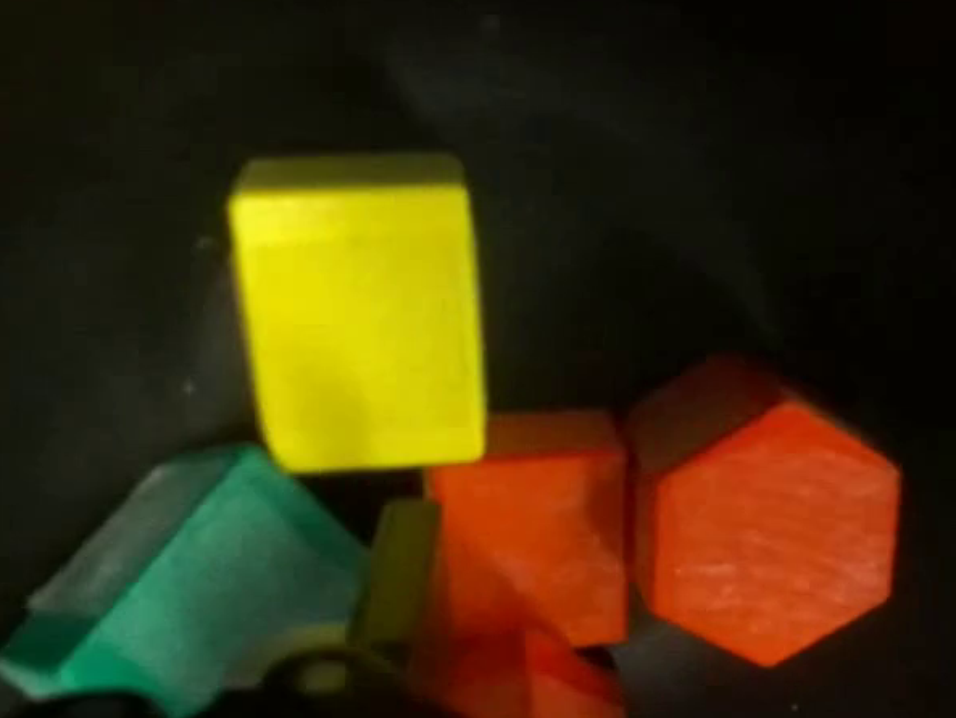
The width of the partly hidden red block near 764,491 is 1.7 inches.
The photo places the green block near 220,563 at a depth of 6.5 inches.
The direct distance between the green block near 220,563 and the square-faced red block near 534,499 works out to 1.8 inches.
Relative to the camera, the yellow block near 349,221 sits at a depth of 5.6 inches.
